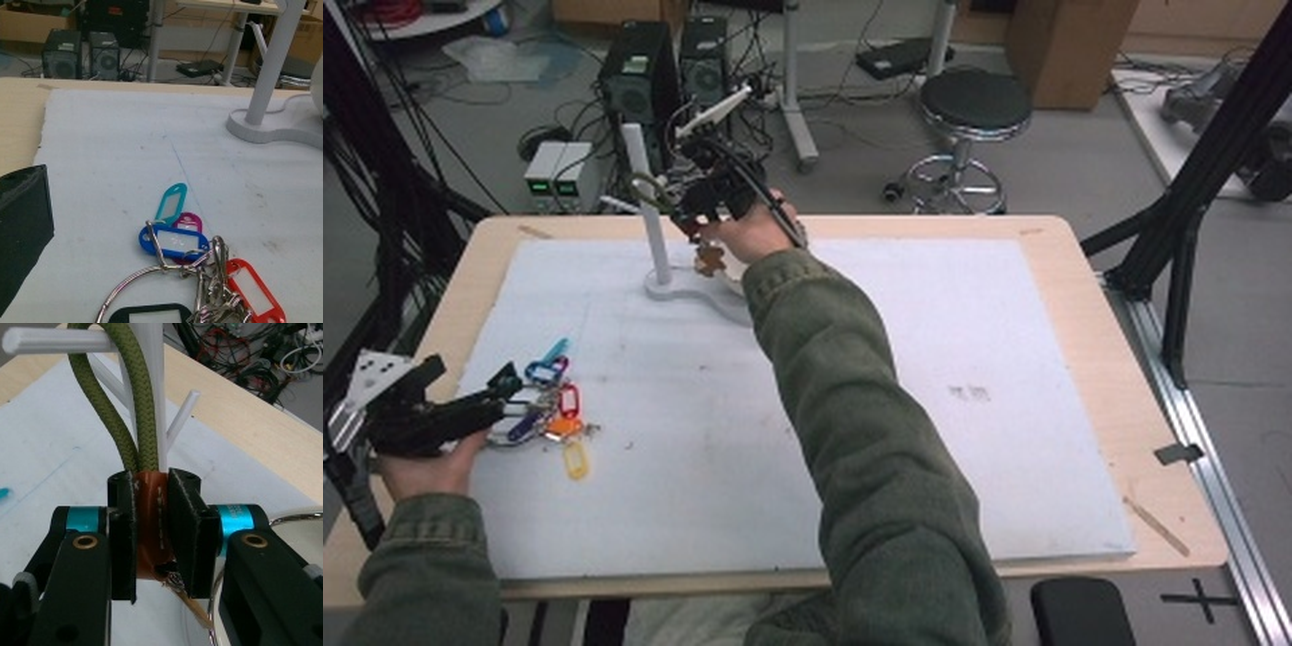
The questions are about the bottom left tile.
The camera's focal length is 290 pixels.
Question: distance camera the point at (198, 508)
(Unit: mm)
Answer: The camera is 81 mm from the point at (198, 508).

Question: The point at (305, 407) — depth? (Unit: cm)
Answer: Maybe 110.7 cm.

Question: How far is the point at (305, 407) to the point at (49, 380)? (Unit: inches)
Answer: About 39.1 in.

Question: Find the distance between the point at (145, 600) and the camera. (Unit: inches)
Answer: Roughly 9.8 in.

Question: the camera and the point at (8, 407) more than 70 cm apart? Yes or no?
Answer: No

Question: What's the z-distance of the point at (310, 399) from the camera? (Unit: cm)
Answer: The depth is 111.9 cm.

